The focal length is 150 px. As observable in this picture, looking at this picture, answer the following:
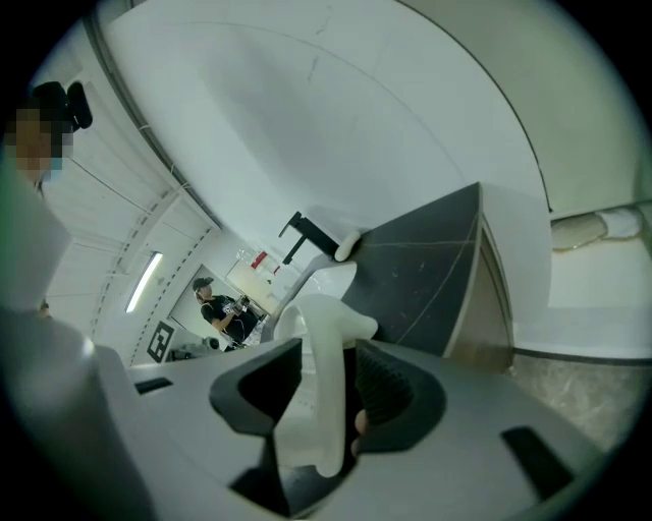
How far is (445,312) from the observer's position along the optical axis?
9.8 cm

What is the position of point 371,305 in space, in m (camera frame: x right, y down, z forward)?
(0.056, 0.057, 0.183)

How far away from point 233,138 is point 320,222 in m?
0.370

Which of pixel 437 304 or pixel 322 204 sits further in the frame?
pixel 322 204

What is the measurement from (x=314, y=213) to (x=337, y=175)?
0.184 metres

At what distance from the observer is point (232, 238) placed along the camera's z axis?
10.589ft

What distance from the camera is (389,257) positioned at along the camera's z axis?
8.53 inches

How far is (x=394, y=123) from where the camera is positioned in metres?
0.145

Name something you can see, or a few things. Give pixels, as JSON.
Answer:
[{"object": "dish", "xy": [321, 378]}]

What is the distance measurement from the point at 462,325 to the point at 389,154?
0.733ft

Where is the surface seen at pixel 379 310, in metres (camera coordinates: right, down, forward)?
(0.060, 0.058, 0.165)

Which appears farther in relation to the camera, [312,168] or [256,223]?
[256,223]

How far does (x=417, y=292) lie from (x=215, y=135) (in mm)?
680

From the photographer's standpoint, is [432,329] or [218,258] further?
[218,258]

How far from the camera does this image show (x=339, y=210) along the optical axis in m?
0.367

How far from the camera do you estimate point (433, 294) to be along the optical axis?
0.387ft

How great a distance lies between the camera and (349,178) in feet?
0.879

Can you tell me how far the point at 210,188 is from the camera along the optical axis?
1.044 meters
